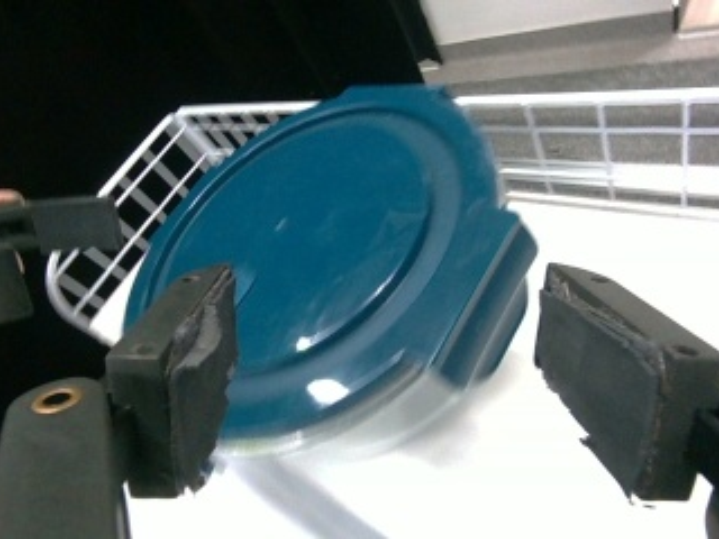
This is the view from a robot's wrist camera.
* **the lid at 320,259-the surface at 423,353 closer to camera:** the surface at 423,353
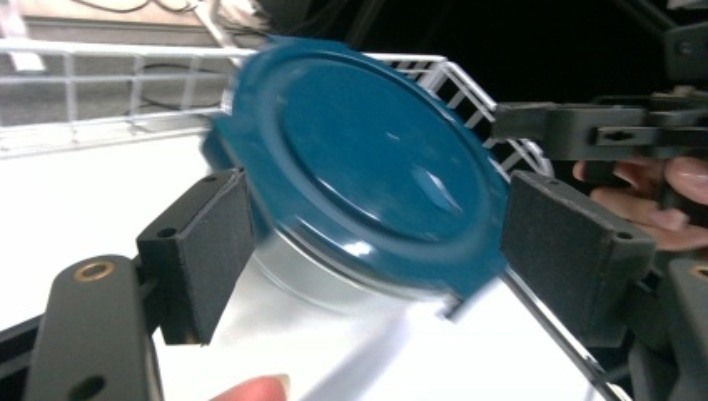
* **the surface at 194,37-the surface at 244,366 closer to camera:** the surface at 244,366
